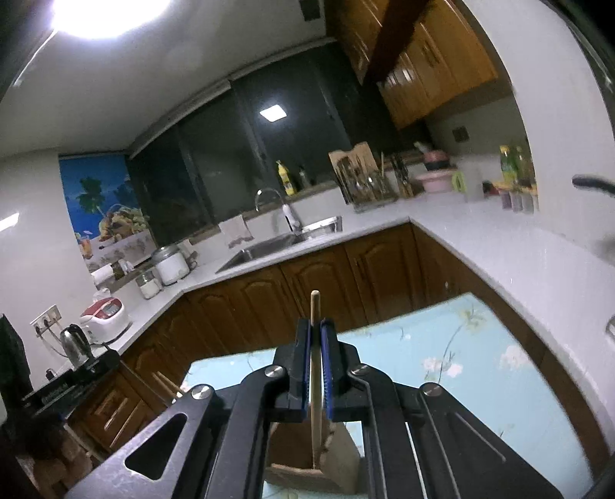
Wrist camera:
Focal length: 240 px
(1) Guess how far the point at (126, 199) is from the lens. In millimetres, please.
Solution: 1698 millimetres
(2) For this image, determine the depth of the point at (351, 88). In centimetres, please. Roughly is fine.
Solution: 145 centimetres
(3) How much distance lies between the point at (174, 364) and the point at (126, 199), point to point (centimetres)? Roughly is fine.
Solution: 166 centimetres
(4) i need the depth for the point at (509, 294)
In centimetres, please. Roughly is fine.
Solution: 34 centimetres
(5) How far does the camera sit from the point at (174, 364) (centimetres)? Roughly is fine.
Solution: 111 centimetres
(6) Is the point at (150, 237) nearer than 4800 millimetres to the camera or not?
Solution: yes
